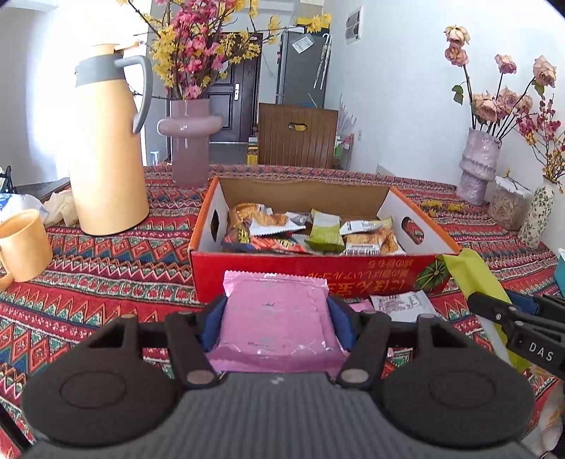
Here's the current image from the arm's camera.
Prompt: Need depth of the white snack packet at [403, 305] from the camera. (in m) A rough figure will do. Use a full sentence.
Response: The white snack packet at [403, 305] appears at a camera distance of 0.27 m.

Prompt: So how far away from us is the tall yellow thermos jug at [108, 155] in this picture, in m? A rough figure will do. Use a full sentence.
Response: From where the picture was taken, the tall yellow thermos jug at [108, 155] is about 0.33 m away.

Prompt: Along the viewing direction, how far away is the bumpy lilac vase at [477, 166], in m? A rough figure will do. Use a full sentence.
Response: The bumpy lilac vase at [477, 166] has a depth from the camera of 0.63 m.

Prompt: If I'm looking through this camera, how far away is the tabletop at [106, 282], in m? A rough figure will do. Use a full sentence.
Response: Judging by eye, the tabletop at [106, 282] is 0.28 m from the camera.

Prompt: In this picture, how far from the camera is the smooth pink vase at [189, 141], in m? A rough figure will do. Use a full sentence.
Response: The estimated depth of the smooth pink vase at [189, 141] from the camera is 0.53 m.

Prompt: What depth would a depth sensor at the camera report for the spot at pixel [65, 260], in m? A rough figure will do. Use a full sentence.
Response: Looking through the camera, the spot at pixel [65, 260] is about 0.30 m away.

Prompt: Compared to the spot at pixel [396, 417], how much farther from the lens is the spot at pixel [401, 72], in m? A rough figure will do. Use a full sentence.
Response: The depth of the spot at pixel [401, 72] exceeds that of the spot at pixel [396, 417] by 1.20 m.

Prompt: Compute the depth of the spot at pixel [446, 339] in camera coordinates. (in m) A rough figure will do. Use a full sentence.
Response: The spot at pixel [446, 339] has a depth from the camera of 0.08 m.

